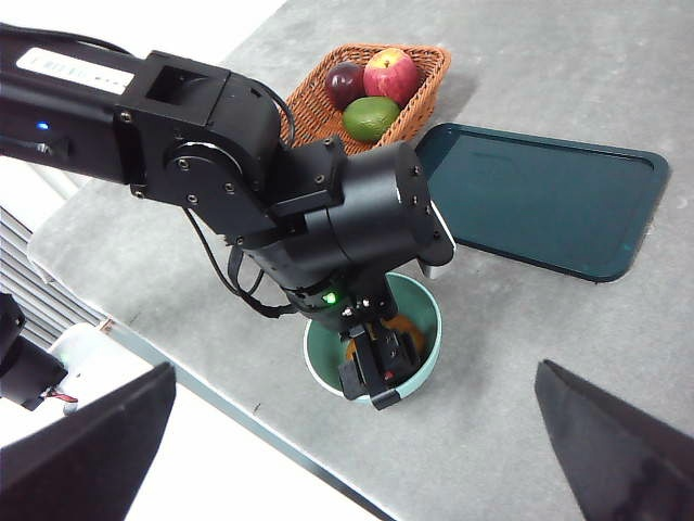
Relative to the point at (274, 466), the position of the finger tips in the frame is higher.
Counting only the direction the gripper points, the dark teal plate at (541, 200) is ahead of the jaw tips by 38 centimetres.
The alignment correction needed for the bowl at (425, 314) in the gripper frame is 6 centimetres to the right and 13 centimetres down.
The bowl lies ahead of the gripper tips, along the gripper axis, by 27 centimetres.
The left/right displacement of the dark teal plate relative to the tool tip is 19 centimetres to the right.
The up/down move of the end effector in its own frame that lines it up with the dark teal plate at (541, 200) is 5 centimetres down.
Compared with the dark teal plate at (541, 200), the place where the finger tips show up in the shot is lower.
